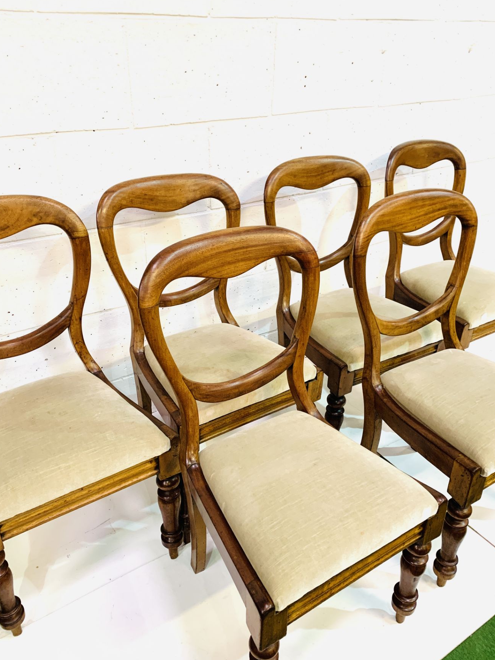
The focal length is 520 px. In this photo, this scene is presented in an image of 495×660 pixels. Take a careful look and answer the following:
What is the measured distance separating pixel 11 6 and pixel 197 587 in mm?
1493

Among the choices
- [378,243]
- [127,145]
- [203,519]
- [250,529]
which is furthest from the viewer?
[378,243]

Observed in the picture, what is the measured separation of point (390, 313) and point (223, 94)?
85 centimetres

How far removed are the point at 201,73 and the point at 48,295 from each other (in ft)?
2.53

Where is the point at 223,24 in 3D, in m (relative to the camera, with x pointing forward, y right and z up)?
(1.44, -0.07, 0.85)

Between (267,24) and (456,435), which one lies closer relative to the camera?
(456,435)

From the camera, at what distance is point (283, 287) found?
1.69m

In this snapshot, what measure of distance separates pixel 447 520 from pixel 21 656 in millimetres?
1080

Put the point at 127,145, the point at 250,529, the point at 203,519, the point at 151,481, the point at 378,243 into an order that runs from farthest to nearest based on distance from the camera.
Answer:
the point at 378,243
the point at 151,481
the point at 127,145
the point at 203,519
the point at 250,529

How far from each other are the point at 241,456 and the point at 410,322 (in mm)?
635

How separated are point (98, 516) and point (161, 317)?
658 millimetres

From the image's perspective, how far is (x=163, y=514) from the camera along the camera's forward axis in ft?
4.49

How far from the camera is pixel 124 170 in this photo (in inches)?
57.8

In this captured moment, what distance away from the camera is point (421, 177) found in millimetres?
2163

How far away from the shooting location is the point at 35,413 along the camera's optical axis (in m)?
1.22

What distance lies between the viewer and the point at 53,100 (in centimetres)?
130

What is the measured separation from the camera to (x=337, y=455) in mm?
1121

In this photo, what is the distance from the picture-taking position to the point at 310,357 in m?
1.67

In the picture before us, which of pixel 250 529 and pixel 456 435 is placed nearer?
pixel 250 529

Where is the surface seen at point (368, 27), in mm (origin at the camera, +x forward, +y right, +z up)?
(1700, 397, 994)

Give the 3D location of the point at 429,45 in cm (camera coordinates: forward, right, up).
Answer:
(188, 66, 103)

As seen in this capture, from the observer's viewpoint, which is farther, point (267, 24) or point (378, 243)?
point (378, 243)

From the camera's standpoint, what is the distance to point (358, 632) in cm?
127
